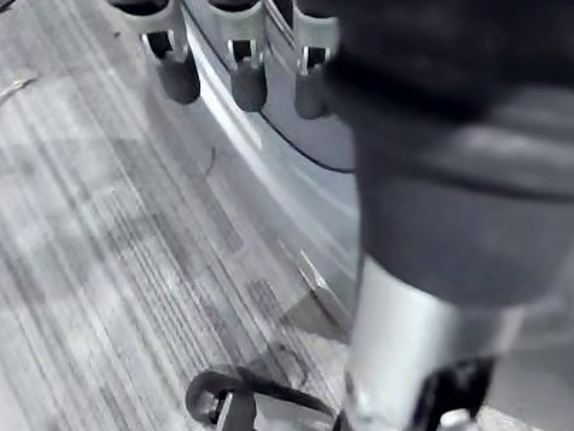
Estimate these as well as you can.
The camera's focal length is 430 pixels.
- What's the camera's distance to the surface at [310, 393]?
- The surface at [310, 393] sits about 0.603 metres away.
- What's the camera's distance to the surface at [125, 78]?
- The surface at [125, 78] sits about 0.649 metres away.
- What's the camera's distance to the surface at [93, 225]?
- The surface at [93, 225] sits about 0.621 metres away.
